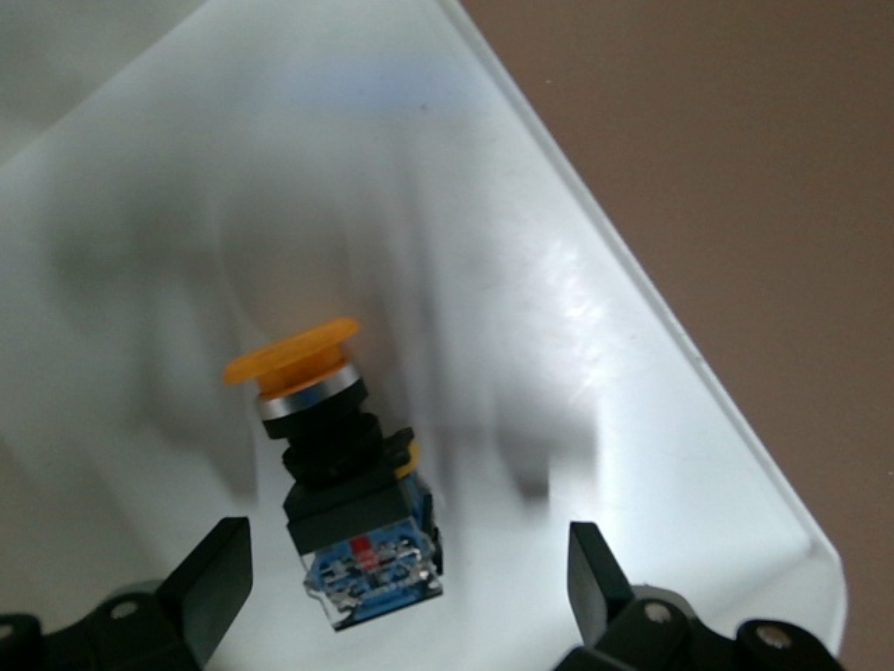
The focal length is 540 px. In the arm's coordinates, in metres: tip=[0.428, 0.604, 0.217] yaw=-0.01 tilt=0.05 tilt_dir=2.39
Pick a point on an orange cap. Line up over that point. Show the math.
Orange cap: pixel (302, 359)
Where the gripper would land: (414, 534)
Offset right in the picture ≈ -0.030 m
Offset up in the picture ≈ 0.055 m
Picture right, in the arm's axes = (cos(yaw), sin(yaw)) = (cos(-0.01), sin(-0.01)) = (1.000, -0.010)
Picture up, in the arm's axes = (-sin(yaw), cos(yaw)) = (0.010, 1.000)
Move = offset right · picture right + offset up · picture up = -0.030 · (1.000, -0.010) + 0.055 · (0.010, 1.000) = (-0.029, 0.055) m
Target = tip + move = (0.428, 0.604) + (-0.029, 0.055) = (0.399, 0.659) m
Length of the move = √((-0.029)² + 0.055²) = 0.062 m
Lined up already (within 0.02 m)? 0.062 ≥ 0.02, so no
